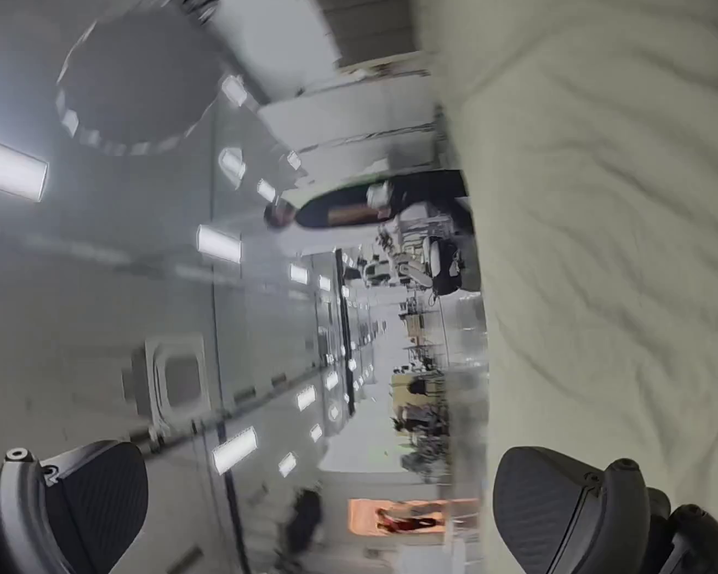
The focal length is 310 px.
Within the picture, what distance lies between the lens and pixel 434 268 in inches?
158.67

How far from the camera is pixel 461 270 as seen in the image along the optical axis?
386.1 centimetres

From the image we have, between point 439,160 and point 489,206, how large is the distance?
3.46 m

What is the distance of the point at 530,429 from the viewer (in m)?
0.58

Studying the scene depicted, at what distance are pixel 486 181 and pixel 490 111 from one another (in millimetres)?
211

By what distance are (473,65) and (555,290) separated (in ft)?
1.90

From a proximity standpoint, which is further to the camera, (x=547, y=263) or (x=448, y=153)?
(x=448, y=153)

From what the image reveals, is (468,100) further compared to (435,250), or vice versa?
(435,250)

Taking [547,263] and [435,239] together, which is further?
[435,239]

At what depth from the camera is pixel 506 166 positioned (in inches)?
24.81

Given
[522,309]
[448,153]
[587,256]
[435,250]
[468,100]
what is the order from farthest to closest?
[435,250]
[448,153]
[468,100]
[522,309]
[587,256]

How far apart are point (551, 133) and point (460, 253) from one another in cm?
355.8

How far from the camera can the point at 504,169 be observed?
0.64m

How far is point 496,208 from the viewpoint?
76.0 cm

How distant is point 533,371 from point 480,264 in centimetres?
49.5

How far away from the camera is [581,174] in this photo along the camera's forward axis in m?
0.34

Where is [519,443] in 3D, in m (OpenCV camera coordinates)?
(0.400, 0.371, 0.634)

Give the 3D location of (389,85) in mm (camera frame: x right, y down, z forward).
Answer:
(339, -1938, 2604)

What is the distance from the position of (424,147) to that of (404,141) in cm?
37.5

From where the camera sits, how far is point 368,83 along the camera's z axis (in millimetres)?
2546

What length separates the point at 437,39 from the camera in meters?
0.85

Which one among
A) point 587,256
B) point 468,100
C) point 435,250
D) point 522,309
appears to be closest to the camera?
point 587,256

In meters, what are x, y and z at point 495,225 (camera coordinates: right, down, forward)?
(0.376, -0.168, 0.797)
